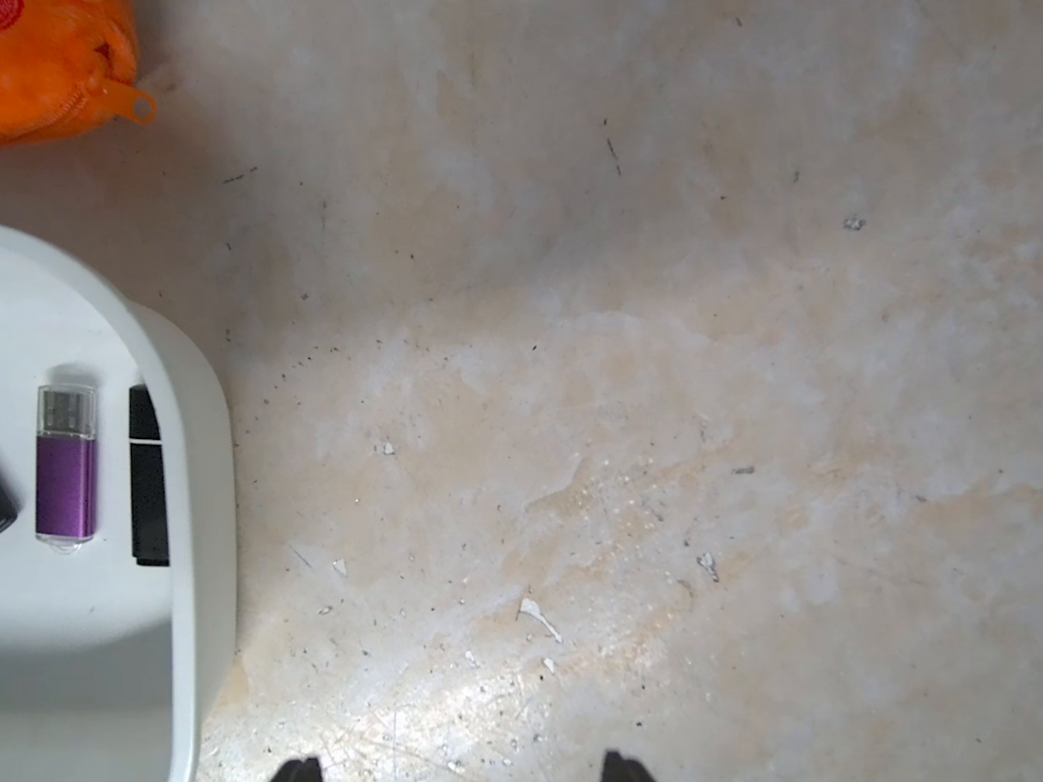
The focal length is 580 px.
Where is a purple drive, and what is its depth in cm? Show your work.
Pixel: (66, 420)
Opposite edges: (65, 385), (65, 552)
Size in the image = 552 - 385 = 167 px
Real size ~ 5.4 cm
Distance from the camera = focal length * real size / size in the image = 580 * 5.4 / 167 = 18.8 cm
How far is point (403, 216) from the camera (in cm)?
19.3
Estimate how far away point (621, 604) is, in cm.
21.2
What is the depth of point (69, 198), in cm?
19.0
